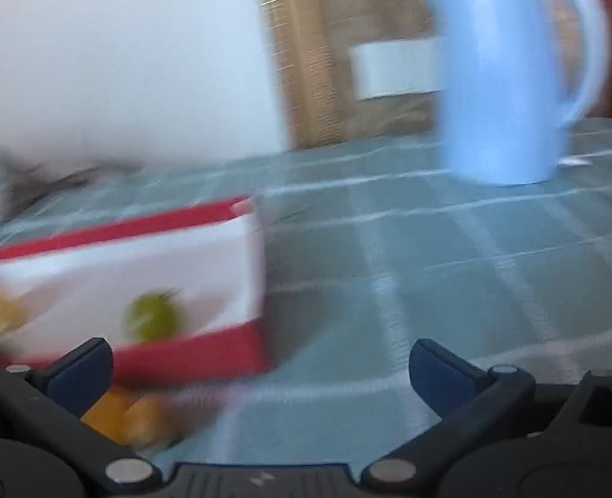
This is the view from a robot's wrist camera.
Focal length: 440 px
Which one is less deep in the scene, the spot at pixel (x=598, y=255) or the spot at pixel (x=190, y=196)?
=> The spot at pixel (x=598, y=255) is the nearer one.
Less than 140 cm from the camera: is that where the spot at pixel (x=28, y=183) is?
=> yes
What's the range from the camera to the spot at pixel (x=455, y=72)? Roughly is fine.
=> Depth: 45 cm.
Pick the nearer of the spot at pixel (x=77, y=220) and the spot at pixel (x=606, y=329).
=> The spot at pixel (x=606, y=329), I think.
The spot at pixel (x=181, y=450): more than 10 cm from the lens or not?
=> yes
